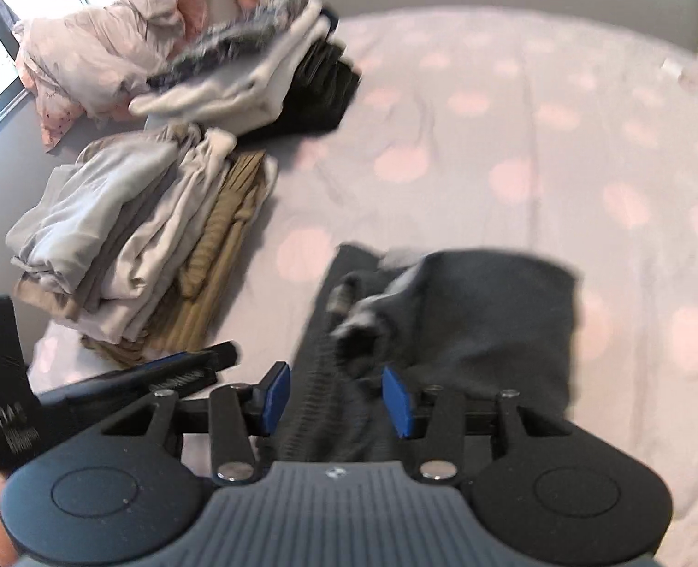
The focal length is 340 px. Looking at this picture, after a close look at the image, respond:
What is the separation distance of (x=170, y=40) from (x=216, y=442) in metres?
1.72

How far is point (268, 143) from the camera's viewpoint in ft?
1.77

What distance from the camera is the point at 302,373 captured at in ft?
0.94

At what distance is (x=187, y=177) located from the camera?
336 millimetres

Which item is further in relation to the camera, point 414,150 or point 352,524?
point 414,150

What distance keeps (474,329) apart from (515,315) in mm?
28

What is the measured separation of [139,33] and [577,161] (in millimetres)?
1557

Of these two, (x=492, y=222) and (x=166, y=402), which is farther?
(x=492, y=222)

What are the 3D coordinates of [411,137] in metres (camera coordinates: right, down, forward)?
(0.089, -0.204, 0.447)

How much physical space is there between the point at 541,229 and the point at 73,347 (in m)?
0.67

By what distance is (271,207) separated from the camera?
448mm

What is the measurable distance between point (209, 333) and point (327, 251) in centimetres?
16.1

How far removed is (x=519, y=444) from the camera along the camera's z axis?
0.201 feet

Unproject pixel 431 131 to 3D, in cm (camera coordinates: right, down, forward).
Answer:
(11.8, -21.5, 44.4)

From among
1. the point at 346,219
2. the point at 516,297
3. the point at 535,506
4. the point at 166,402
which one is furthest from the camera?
the point at 346,219

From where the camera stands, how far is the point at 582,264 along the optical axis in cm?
28.6

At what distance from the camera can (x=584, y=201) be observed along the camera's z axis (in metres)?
0.32

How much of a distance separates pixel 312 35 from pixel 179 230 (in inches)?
15.79

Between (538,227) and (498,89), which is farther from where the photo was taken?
(498,89)

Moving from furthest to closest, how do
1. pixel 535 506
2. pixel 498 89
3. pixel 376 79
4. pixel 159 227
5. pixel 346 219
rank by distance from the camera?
pixel 376 79 → pixel 498 89 → pixel 346 219 → pixel 159 227 → pixel 535 506

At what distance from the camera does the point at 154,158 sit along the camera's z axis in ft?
0.96

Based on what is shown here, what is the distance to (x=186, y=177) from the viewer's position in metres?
0.34

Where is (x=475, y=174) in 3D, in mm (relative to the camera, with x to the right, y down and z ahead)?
(152, -130, 381)
